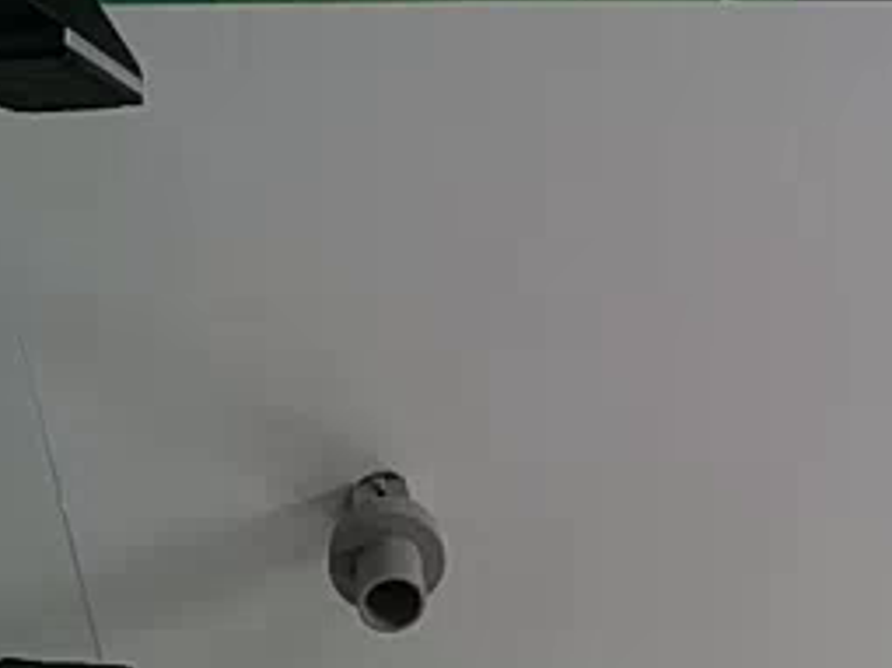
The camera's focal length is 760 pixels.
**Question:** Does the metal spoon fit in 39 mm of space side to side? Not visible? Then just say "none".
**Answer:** none

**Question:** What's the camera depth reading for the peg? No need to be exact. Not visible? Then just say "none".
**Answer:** The distance from the camera to the peg comes out to 410 mm.

